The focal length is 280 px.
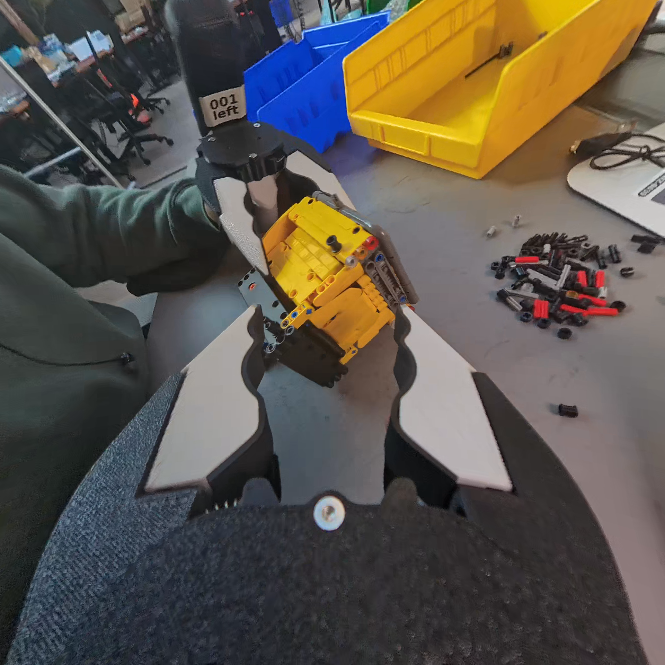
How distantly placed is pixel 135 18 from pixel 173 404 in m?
7.075

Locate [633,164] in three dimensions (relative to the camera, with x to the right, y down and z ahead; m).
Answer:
(0.273, -0.152, 0.253)

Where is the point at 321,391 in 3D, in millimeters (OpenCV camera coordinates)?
(-9, 50, 234)

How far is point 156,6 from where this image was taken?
4.376m

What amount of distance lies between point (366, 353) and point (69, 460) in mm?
244

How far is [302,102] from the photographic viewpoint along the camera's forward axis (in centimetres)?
39.1

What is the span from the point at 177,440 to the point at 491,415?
82 mm

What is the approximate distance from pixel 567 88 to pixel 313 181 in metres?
0.309

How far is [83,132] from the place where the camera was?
2.630 m

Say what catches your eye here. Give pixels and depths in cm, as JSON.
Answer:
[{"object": "yellow brick model", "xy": [324, 284], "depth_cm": 17.4}]

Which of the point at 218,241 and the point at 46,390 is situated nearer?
the point at 46,390

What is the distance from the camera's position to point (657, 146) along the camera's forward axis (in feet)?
0.836

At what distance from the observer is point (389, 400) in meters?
0.213

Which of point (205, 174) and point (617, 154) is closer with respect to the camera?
point (205, 174)

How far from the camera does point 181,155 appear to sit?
294.7 centimetres

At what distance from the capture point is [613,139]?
271 mm

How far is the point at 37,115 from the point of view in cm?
226.9
